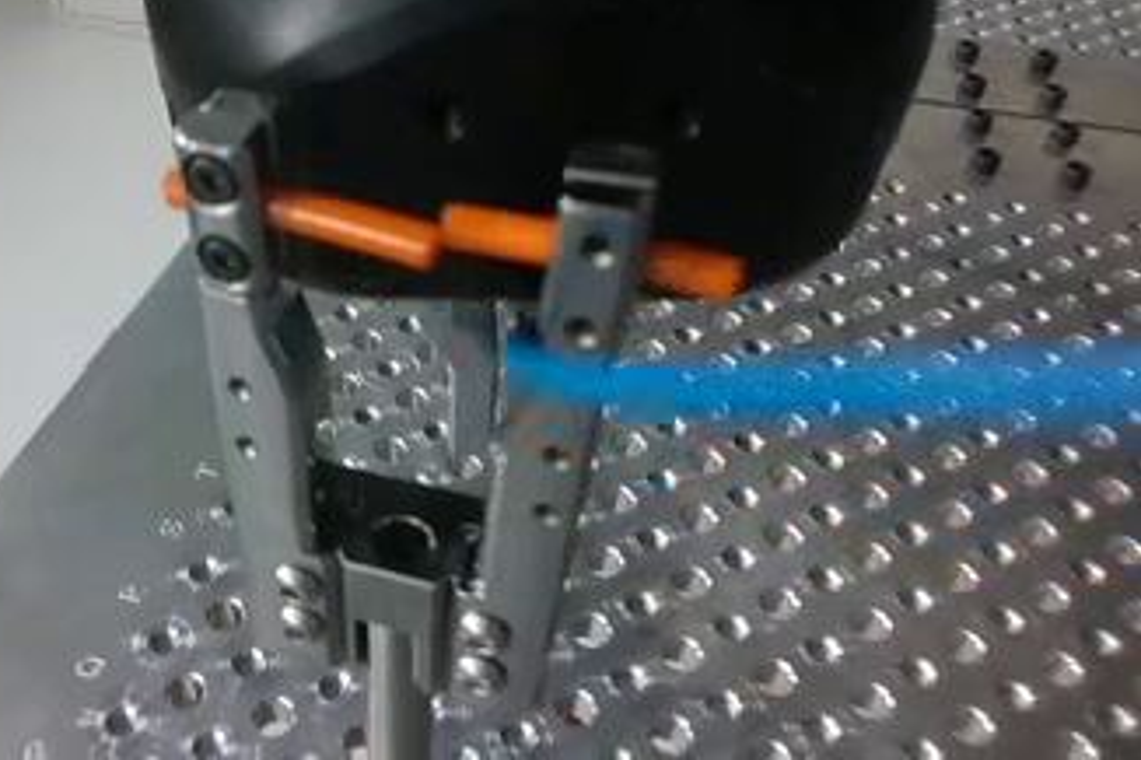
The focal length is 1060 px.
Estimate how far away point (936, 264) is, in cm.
34.2
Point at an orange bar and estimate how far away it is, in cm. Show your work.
Location: (390, 236)
Edge pixels: (272, 202), (440, 250)
Span in the image = √((440 − 272)² + (250 − 202)²) = 175 px
True span ≈ 1.3 cm
Depth = focal length × true span / span in the image = 1060 × 1.3 / 175 = 7.9 cm
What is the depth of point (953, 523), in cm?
26.7
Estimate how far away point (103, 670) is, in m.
0.232
